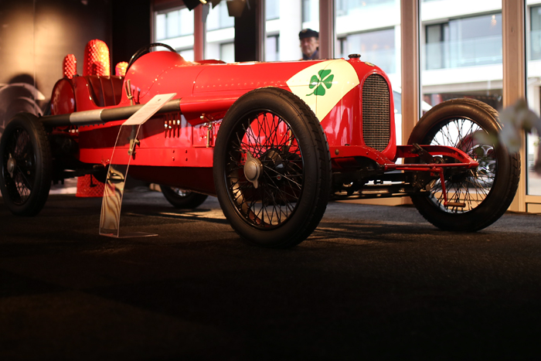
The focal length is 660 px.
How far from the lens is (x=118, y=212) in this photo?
3684 mm

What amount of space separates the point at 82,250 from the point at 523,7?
4121mm

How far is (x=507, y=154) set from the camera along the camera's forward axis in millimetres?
3674

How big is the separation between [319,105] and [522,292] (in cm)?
163

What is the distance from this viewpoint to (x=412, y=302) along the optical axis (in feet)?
6.81

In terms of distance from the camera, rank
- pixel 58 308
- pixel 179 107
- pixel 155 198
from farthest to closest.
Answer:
pixel 155 198, pixel 179 107, pixel 58 308

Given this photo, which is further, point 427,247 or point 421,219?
point 421,219

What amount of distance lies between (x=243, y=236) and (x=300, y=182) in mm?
398

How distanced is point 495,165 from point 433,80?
8.42ft

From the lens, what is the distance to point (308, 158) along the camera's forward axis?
9.66 ft

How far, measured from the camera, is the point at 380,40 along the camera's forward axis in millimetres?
6583

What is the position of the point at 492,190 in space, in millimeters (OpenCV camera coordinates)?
(1207, 50, 3752)

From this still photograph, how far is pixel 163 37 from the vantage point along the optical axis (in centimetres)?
850

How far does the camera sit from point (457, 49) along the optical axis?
235 inches

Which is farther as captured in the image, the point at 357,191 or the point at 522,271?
the point at 357,191

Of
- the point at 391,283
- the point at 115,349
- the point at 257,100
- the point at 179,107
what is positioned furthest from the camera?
the point at 179,107

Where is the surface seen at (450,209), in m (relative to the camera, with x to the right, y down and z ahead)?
(1.06, 0.17, 4.05)

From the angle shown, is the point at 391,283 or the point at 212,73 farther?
the point at 212,73

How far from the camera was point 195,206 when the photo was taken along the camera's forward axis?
559 centimetres

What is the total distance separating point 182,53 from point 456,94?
3.77m

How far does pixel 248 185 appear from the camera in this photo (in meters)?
3.41

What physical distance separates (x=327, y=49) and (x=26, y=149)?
325cm

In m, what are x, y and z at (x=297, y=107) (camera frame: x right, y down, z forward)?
(0.12, -0.33, 3.01)
